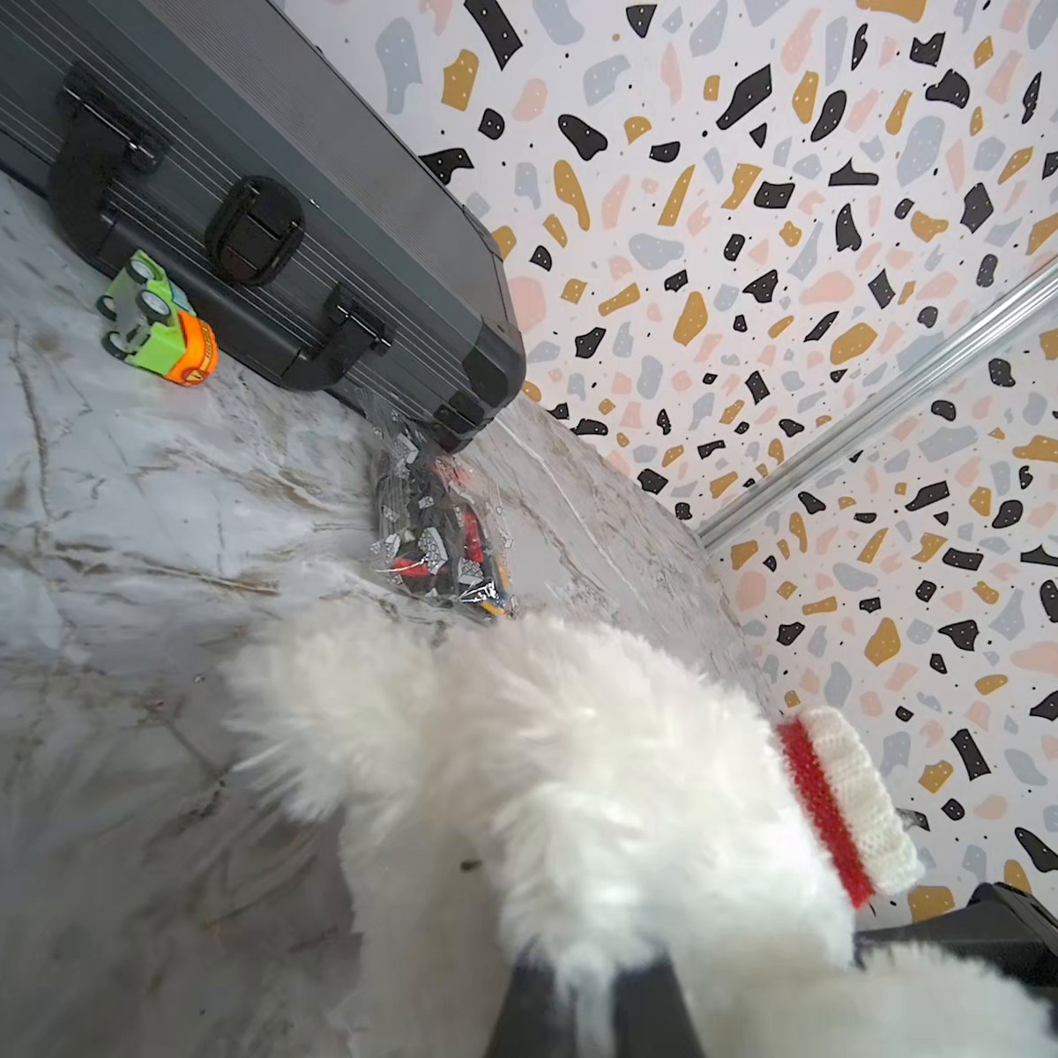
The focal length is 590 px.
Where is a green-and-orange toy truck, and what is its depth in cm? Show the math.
Position in the image: (156, 336)
Edges: (128, 362), (186, 298)
Size in pixels = √((186 - 128)² + (362 - 298)²) = 86 px
Actual size ≈ 4.0 cm
Distance from the camera = focal length × actual size / size in pixels = 590 × 4.0 / 86 = 27.4 cm
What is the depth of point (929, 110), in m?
0.615
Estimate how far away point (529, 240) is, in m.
0.603
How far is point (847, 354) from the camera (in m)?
0.824
